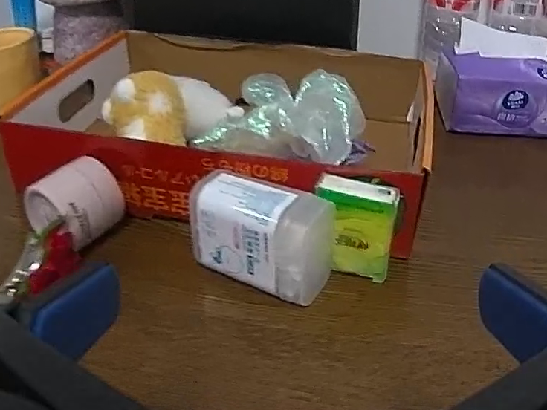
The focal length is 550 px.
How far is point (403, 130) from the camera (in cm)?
55.6
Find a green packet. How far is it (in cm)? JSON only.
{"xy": [360, 225], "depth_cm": 33.8}
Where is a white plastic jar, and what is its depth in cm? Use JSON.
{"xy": [260, 236], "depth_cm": 31.6}
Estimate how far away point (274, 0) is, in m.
0.583
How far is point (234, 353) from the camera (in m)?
0.298
